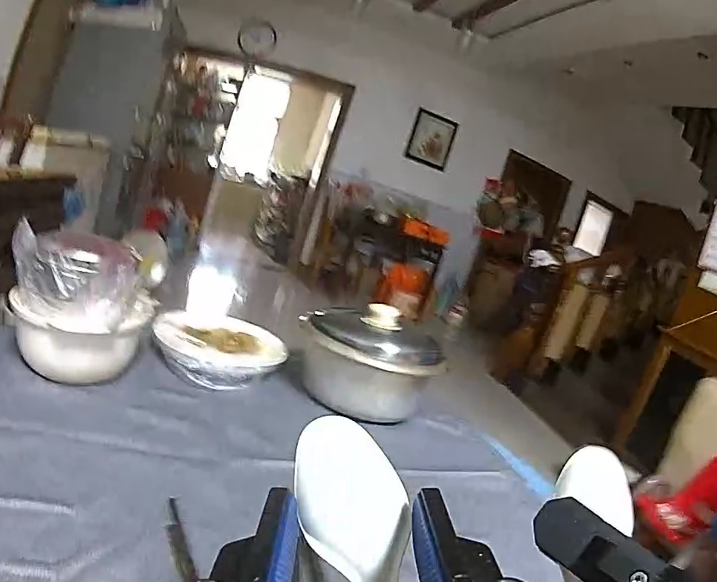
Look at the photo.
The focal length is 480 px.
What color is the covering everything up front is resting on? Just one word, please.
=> Gray
Which one is deeper in the image, the lidded pot at pixel <374, 359> or the grey-clothed tabletop at pixel <37, 469>?
=> lidded pot
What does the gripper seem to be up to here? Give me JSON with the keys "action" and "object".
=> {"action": "holding", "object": "white spoon-like utensil"}
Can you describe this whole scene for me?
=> A gripper holds a white, spoon-shaped utensil over a table with a gray covering, where a lidded pot, a bowl of food and another pot topped with clear plastic are set out. Behind the table is a cluttered room with a wall clock, a framed picture, a bright doorway and a staircase on the right. The view is tilted and a little blurry.
How much distance separates the camera from the white spoon at pixel <350, 508>? Report lengths in metres. Round it. Number only.
=> 0.1
